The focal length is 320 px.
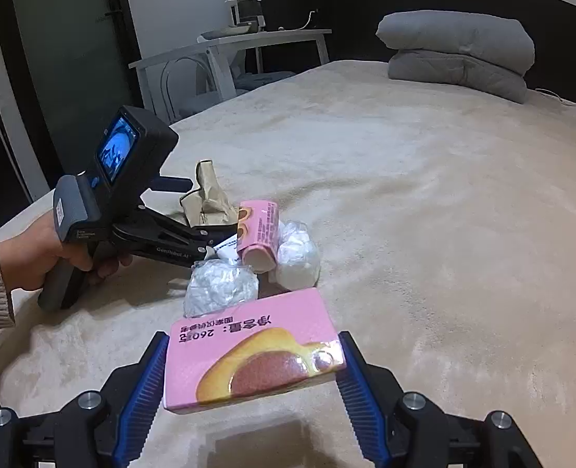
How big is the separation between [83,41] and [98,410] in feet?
5.536

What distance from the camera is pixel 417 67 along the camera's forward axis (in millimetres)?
1125

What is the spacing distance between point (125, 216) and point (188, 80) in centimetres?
172.9

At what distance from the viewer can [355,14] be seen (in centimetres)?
148.6

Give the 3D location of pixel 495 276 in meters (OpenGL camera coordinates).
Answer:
(0.195, -0.035, -0.251)

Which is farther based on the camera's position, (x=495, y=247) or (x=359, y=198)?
(x=359, y=198)

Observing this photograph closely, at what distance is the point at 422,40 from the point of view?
3.459 feet

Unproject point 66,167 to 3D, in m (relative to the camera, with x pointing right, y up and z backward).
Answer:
(-1.026, 0.338, -1.222)

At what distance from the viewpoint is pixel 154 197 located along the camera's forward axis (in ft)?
1.436

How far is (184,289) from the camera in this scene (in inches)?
11.15

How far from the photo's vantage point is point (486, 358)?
0.190 metres

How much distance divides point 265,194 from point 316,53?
1719mm

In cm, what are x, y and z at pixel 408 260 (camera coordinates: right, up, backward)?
(11.2, -2.3, -28.1)

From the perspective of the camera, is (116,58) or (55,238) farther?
(116,58)

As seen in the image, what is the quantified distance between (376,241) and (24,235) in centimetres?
33.6

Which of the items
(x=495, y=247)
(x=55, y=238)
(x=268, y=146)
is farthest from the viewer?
(x=268, y=146)

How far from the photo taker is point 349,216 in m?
0.340

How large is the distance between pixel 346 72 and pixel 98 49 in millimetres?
1189

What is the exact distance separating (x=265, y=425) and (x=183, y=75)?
1862 mm

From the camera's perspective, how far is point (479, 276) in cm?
25.4

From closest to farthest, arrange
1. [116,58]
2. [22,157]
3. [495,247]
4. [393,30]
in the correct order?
[495,247], [22,157], [393,30], [116,58]

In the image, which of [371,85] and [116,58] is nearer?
[371,85]

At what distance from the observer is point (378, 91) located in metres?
0.932
